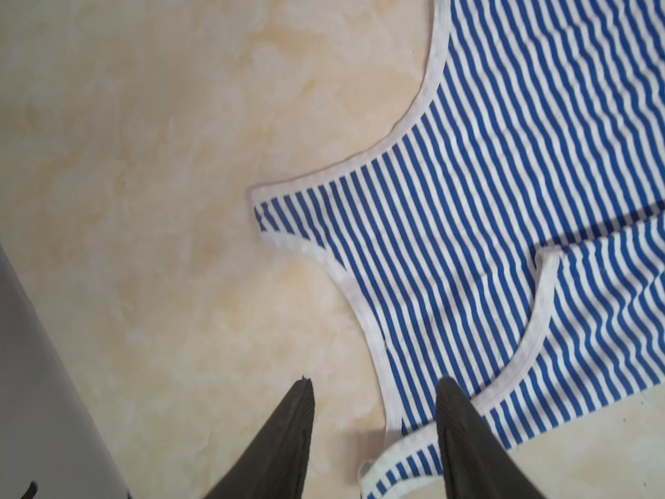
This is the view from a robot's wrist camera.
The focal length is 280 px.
Operator: Are my fingertips within 10 centimetres of the striped cloth at (573,148)?
Robot: No
